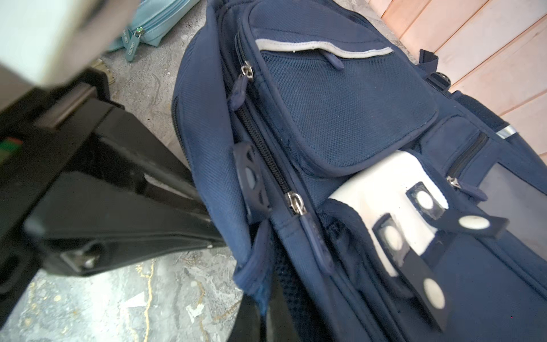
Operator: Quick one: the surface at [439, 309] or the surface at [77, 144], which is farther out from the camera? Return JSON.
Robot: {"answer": "surface at [439, 309]"}
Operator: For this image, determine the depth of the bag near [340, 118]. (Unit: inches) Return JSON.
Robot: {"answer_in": 5.8}
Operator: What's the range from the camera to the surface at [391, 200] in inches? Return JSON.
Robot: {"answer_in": 5.4}
